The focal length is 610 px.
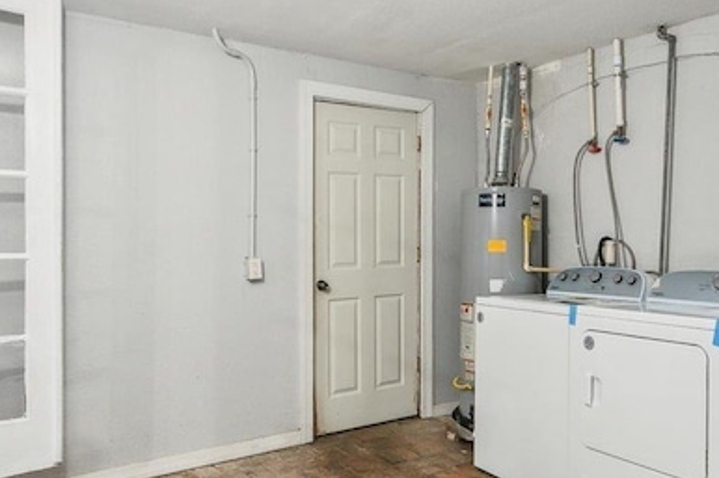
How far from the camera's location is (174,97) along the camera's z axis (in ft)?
11.1

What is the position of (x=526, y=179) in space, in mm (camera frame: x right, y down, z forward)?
(1129, -403, 3989)

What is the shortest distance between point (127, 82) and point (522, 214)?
2265 mm

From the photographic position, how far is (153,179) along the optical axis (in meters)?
3.35

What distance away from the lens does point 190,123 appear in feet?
11.3

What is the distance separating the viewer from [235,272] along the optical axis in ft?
11.7

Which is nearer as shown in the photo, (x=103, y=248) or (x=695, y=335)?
(x=695, y=335)

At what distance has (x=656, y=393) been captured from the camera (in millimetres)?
2224

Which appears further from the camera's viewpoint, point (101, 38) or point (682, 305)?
point (101, 38)

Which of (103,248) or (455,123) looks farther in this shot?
(455,123)

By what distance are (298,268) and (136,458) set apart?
1.28 metres

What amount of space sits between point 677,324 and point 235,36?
2.68m

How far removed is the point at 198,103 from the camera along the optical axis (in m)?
3.44

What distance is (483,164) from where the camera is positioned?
14.1ft

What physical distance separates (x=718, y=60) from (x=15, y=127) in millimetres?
3273

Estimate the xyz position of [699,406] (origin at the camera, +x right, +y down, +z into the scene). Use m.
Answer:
(1.23, 0.61, 2.07)

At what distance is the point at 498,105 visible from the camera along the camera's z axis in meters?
4.01

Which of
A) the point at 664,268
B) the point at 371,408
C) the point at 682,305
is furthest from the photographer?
the point at 371,408

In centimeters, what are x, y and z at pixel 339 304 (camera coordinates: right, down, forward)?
(-11, 41, 393)

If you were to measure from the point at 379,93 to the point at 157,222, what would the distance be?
1.57 meters

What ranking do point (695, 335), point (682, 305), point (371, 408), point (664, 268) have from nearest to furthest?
point (695, 335), point (682, 305), point (664, 268), point (371, 408)

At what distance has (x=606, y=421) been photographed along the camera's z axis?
2.42 metres

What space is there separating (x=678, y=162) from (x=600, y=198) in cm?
54
